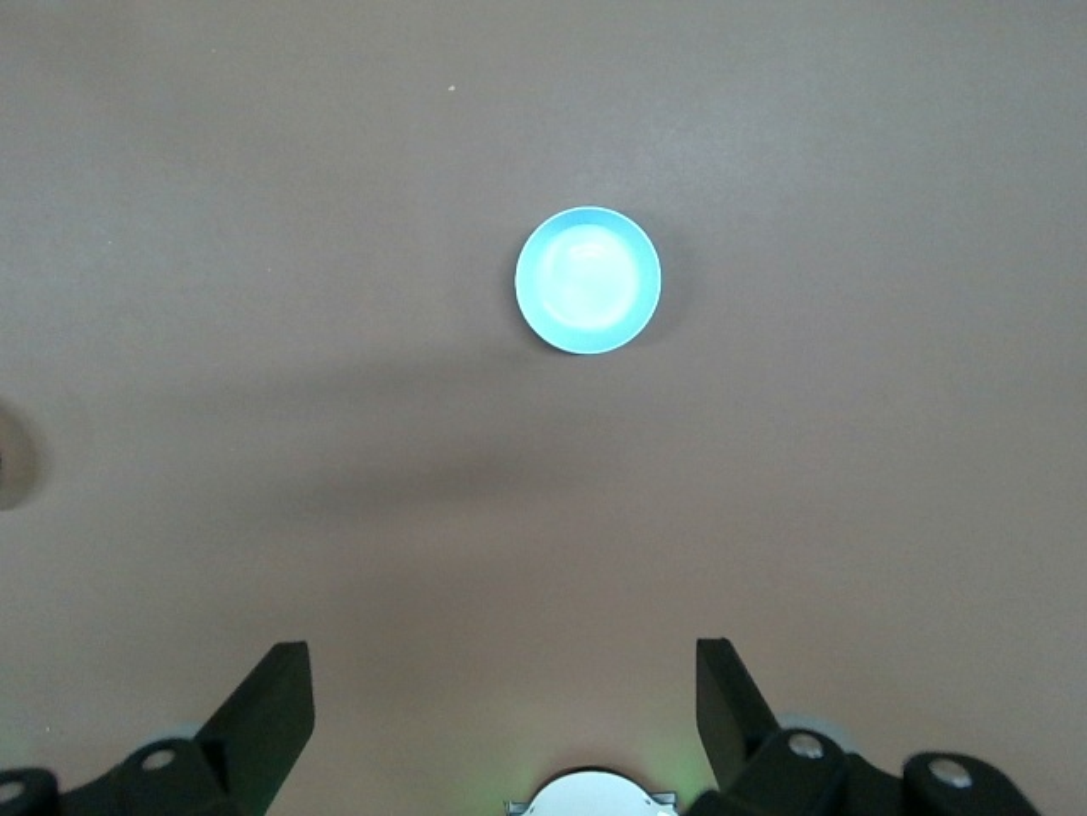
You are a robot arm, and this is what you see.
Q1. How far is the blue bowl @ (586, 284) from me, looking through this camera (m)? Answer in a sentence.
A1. Along the camera's viewing axis, the blue bowl @ (586, 284) is 0.576 m out.

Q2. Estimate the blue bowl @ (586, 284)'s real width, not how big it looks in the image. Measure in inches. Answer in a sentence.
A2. Edge to edge, the blue bowl @ (586, 284) spans 4.8 in.

